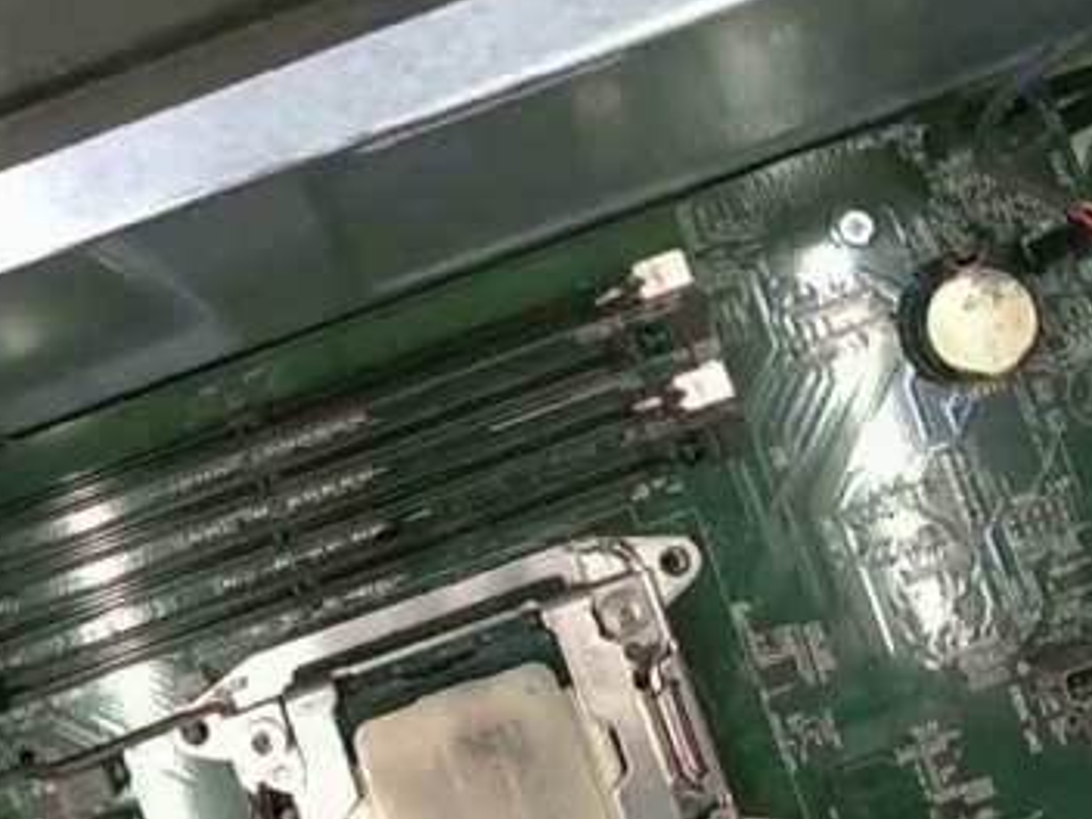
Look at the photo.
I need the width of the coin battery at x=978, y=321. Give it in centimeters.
Approximately 2.4 cm.

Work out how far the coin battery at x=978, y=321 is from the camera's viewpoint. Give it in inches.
Around 8.7 in.

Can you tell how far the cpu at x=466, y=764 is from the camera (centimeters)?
Somewhere near 21.9 cm.

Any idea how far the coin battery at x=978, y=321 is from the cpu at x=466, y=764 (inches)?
~4.8 in

